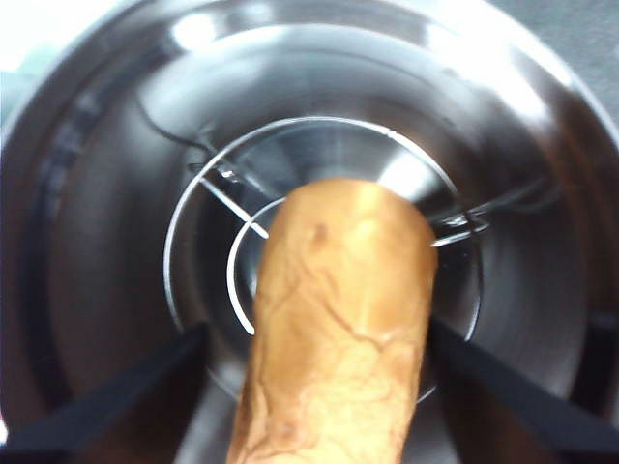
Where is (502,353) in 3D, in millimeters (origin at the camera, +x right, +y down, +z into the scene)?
(54, 36, 127)

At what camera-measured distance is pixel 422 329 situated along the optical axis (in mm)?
108

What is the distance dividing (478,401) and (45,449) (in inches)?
3.10

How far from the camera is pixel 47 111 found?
10.2 cm

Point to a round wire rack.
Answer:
[208, 183]

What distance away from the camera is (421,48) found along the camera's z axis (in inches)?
4.45

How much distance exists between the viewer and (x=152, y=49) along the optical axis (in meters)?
0.11

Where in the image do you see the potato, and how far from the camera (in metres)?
(339,329), 0.100 metres

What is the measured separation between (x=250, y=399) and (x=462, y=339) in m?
0.05

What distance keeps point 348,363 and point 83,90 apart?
0.09 m

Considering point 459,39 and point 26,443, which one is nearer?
point 26,443

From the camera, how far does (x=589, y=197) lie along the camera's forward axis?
0.11 meters

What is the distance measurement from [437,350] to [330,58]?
0.275 ft

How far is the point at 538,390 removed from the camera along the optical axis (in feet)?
0.27

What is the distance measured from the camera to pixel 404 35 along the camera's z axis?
0.365ft

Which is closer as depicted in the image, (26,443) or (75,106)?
(26,443)

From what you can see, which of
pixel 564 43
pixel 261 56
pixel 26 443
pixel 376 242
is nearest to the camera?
pixel 26 443

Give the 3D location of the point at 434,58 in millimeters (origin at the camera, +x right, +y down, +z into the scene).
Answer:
(30, -44, 113)

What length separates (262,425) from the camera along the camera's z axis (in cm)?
10.1
